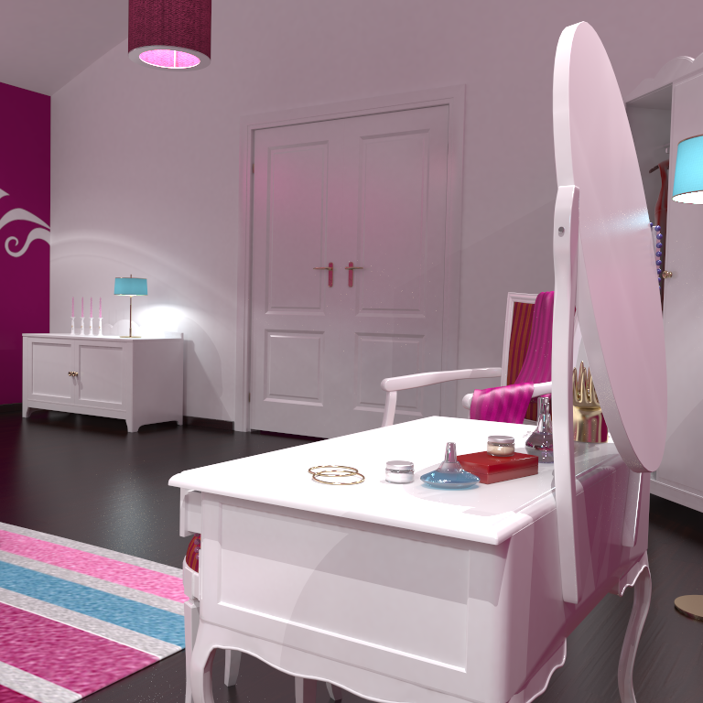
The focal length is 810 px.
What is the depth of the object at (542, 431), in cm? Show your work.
Opposite edges: (539, 397), (541, 462)
Real size ≈ 10.4 cm
Size in pixels = √((541 − 539)² + (462 − 397)²) = 65 px
Depth = focal length × real size / size in pixels = 810 × 10.4 / 65 = 129.6 cm
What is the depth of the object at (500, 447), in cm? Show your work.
Opposite edges: (487, 445), (514, 445)
Real size ≈ 4.0 cm
Size in pixels = 514 − 487 = 27 px
Depth = focal length × real size / size in pixels = 810 × 4.0 / 27 = 120.0 cm
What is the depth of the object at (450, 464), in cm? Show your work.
Opposite edges: (447, 442), (475, 484)
Real size ≈ 6.8 cm
Size in pixels = √((475 − 447)² + (484 − 442)²) = 50 px
Depth = focal length × real size / size in pixels = 810 × 6.8 / 50 = 110.2 cm
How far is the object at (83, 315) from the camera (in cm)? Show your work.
Opposite edges: (84, 297), (84, 336)
Real size ≈ 28.6 cm
Size in pixels = 336 − 297 = 39 px
Depth = focal length × real size / size in pixels = 810 × 28.6 / 39 = 594.0 cm
